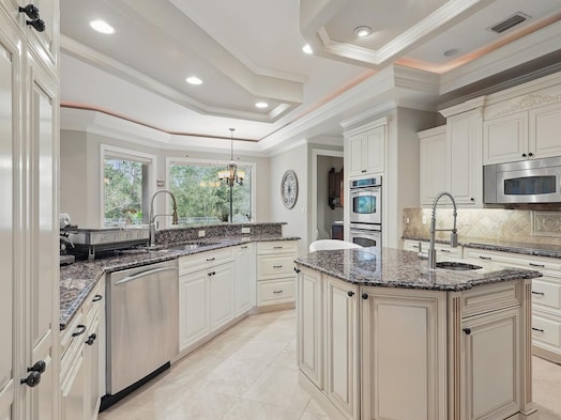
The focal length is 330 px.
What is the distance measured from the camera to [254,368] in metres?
2.77

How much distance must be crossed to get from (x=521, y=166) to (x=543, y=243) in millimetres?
825

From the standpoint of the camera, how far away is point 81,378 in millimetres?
1589

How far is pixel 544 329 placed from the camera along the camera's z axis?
267cm

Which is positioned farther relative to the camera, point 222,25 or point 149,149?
point 149,149

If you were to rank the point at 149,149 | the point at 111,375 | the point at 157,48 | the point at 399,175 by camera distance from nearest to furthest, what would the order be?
the point at 111,375, the point at 157,48, the point at 399,175, the point at 149,149

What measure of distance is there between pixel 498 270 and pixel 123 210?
18.9ft

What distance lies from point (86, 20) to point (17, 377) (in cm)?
229

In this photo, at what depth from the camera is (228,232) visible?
4.69m

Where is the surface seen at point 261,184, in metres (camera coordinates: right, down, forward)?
(-0.41, -0.58, 7.43)

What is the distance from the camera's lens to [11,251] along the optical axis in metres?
0.77

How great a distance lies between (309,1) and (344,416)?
2.67m

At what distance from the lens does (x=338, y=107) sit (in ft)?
14.1

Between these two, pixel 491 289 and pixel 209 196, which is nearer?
pixel 491 289

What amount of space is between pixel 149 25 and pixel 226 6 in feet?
1.89

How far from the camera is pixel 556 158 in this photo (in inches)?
107

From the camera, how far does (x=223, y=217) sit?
7266 mm

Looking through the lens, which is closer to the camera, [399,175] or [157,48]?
[157,48]

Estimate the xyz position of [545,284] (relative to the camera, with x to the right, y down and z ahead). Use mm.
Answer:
(2248, 636, 2639)

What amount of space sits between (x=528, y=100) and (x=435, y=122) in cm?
133

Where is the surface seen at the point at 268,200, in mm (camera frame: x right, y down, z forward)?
(-264, -218, 7494)

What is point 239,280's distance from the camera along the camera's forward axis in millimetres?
3885

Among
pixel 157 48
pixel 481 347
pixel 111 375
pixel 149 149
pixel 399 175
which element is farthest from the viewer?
pixel 149 149
